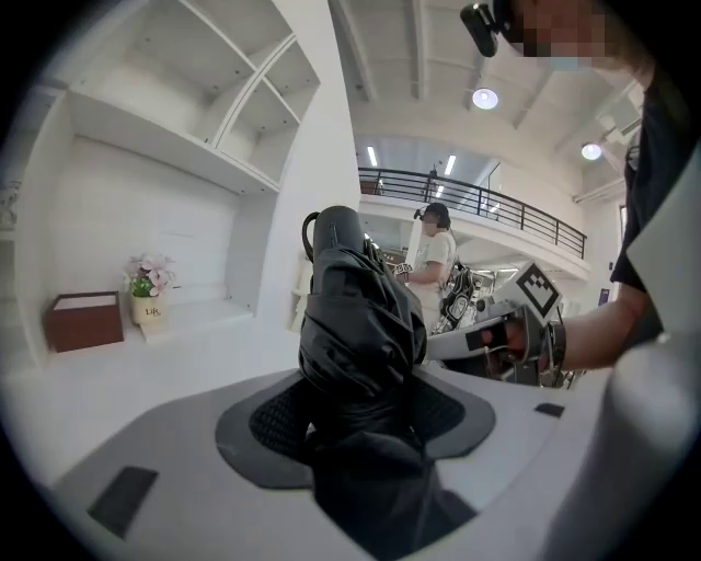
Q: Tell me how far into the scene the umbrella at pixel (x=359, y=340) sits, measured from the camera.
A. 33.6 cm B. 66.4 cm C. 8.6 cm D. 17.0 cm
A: C.
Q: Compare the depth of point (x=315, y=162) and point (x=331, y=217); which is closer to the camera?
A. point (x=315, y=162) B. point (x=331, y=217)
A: B.
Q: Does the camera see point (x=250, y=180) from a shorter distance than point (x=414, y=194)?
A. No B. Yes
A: B.
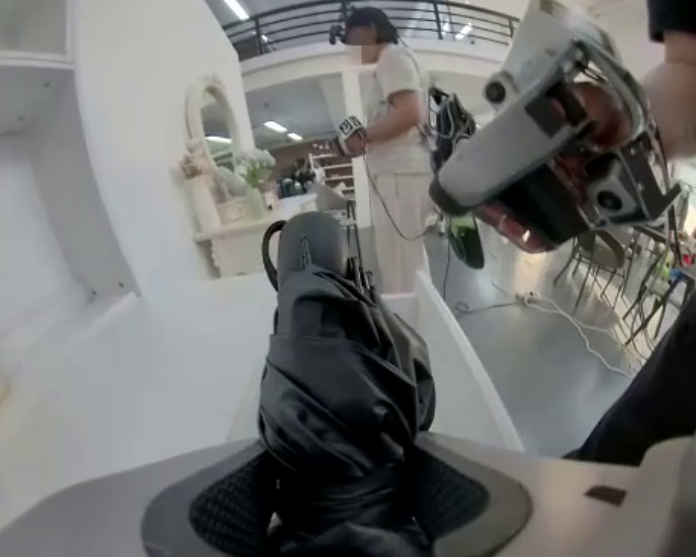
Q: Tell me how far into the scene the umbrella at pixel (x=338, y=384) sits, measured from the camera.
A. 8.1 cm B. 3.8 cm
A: A.
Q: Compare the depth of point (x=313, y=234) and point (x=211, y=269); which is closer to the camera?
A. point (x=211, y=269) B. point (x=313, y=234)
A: B.
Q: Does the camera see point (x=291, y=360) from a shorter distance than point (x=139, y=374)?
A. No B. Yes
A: B.
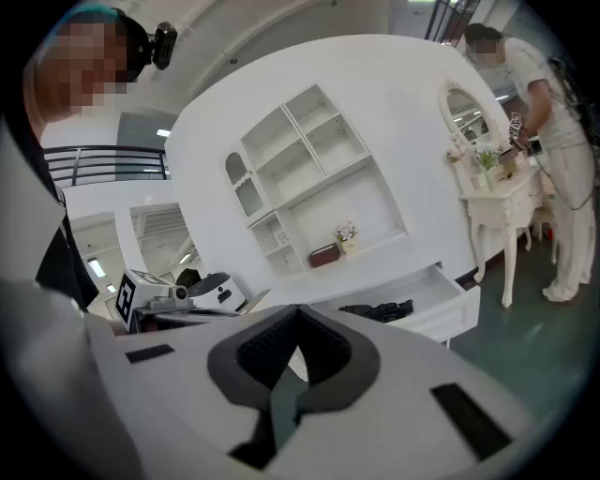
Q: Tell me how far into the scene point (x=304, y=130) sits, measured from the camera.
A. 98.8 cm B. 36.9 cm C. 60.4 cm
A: A.
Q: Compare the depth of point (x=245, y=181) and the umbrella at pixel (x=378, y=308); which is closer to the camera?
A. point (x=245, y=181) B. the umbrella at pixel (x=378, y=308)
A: B.
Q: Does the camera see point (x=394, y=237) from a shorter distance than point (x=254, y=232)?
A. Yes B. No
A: A.
